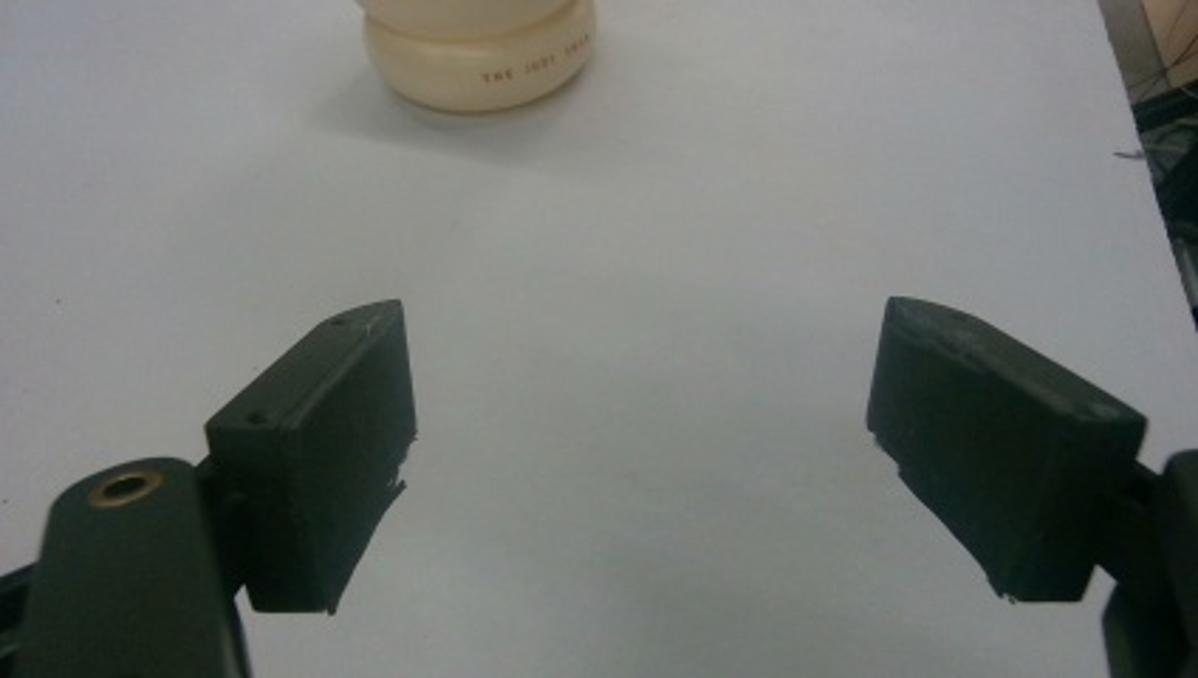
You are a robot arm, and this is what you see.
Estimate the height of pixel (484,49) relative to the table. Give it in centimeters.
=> approximately 3.2 cm
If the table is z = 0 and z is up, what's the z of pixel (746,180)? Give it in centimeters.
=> approximately 0.0 cm
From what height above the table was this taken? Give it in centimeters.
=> approximately 15.9 cm
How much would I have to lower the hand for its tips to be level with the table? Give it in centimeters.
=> approximately 6.3 cm
